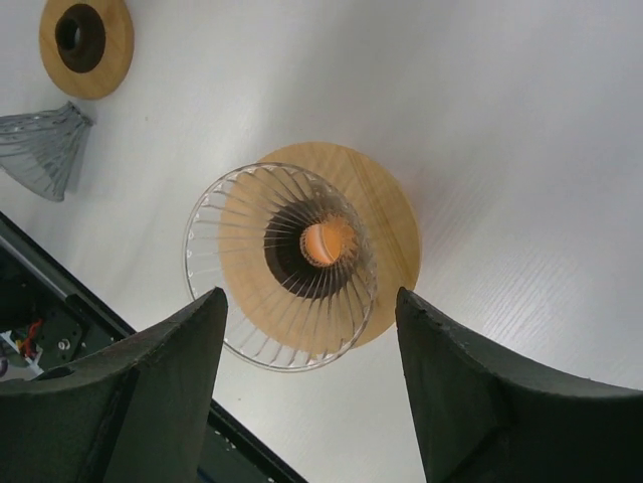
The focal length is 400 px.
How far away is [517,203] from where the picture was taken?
0.310 metres

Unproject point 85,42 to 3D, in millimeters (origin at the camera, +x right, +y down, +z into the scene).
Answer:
(-244, -209, 403)

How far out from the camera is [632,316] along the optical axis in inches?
11.62

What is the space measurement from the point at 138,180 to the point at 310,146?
28.8 centimetres

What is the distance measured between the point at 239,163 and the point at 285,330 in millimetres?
210

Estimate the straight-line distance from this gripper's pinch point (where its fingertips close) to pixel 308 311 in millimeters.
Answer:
79

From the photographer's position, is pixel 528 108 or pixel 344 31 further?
pixel 344 31

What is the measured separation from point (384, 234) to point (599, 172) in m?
0.198

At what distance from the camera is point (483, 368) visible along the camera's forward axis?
0.078 meters

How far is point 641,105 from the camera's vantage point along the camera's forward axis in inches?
10.87

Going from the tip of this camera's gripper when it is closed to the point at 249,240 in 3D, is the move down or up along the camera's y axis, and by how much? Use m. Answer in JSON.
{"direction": "up", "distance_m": 0.022}

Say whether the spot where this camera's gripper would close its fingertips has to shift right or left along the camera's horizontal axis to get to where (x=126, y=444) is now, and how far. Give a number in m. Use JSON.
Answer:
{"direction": "left", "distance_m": 0.031}

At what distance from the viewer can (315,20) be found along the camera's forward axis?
0.342 meters

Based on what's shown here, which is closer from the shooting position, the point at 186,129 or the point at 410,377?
the point at 410,377

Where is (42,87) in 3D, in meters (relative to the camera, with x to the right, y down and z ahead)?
(-0.326, -0.184, 0.454)

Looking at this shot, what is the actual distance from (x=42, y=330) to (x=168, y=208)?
0.831 ft

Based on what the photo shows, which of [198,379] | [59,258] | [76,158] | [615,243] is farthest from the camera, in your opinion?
[59,258]

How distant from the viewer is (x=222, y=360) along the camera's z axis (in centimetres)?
42.4

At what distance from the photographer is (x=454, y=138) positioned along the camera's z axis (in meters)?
0.319

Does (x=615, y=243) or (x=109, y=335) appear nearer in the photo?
(x=615, y=243)

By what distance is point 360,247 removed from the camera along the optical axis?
208 millimetres

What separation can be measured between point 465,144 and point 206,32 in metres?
0.266

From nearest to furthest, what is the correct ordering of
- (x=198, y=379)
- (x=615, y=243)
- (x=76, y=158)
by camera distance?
(x=198, y=379) < (x=615, y=243) < (x=76, y=158)

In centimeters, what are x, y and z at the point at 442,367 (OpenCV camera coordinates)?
(2.9, 3.0, 9.5)

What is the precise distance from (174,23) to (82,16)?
104mm

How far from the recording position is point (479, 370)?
0.076 m

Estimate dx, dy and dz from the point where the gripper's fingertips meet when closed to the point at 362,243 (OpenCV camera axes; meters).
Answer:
(0.025, -0.021, 0.055)
